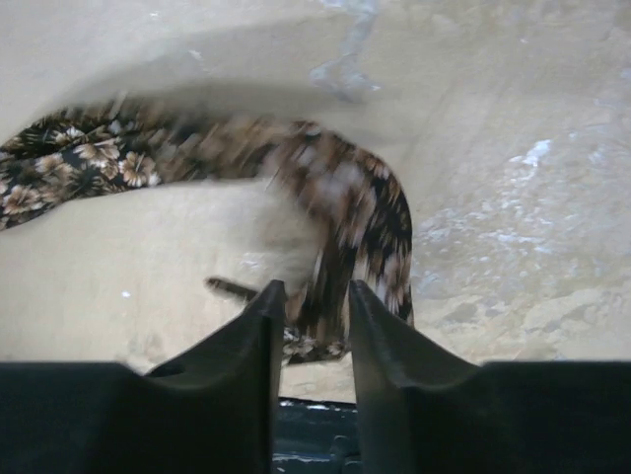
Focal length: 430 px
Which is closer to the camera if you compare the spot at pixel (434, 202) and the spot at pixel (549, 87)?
The spot at pixel (549, 87).

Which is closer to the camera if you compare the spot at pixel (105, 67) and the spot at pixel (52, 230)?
The spot at pixel (105, 67).

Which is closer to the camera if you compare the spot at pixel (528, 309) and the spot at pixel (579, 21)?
The spot at pixel (579, 21).

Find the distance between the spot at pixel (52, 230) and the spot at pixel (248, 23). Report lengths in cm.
Around 20.8 cm.

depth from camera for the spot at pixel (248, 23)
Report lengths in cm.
Around 22.3 cm.

